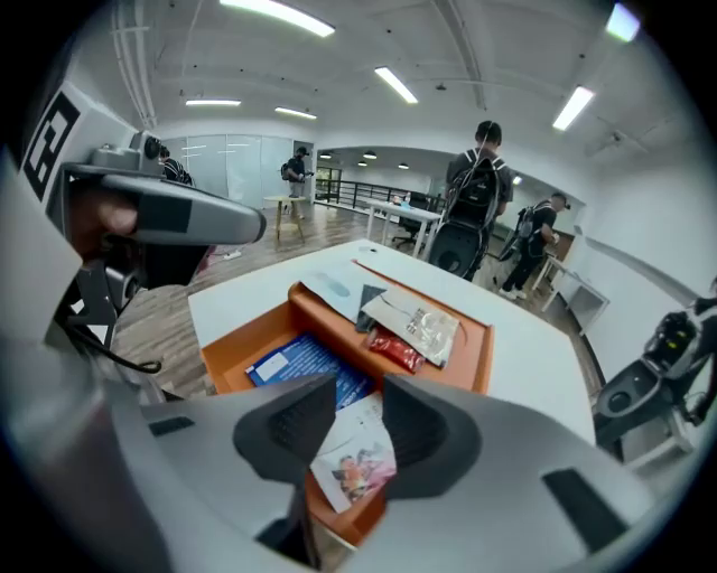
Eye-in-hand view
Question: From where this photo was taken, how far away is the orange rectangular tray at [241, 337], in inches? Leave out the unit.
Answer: 7

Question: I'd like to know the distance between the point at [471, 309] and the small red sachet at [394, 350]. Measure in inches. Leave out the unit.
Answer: 12

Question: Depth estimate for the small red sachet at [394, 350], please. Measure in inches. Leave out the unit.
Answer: 6

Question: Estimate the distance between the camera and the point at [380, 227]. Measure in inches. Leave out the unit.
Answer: 151

